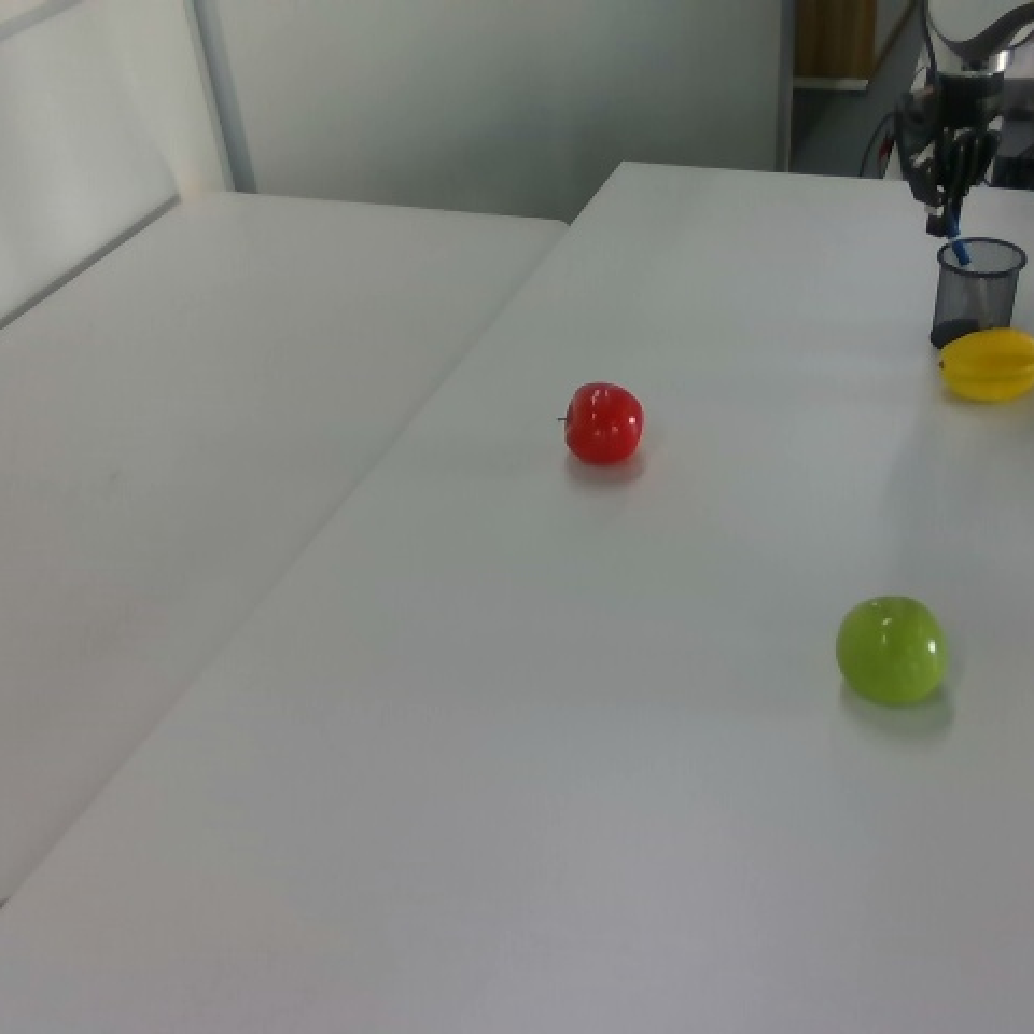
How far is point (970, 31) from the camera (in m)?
1.123
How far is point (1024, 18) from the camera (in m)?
1.088
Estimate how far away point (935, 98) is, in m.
1.302
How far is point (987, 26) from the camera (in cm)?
111.2
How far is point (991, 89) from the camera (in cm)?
128.4
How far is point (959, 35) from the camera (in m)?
1.133
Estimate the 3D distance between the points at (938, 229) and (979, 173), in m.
0.070
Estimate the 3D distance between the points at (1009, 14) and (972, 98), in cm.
19.2
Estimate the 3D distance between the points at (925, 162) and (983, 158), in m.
0.097
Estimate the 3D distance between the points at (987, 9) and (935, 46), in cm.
16.8
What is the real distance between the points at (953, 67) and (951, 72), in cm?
0.5
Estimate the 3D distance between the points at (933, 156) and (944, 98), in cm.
5.9
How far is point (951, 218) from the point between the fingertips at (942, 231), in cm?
1.6
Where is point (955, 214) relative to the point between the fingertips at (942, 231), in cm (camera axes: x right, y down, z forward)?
1.0, -1.6, -1.2
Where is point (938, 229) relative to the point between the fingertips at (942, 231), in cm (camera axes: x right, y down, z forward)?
-1.0, 0.2, -2.0
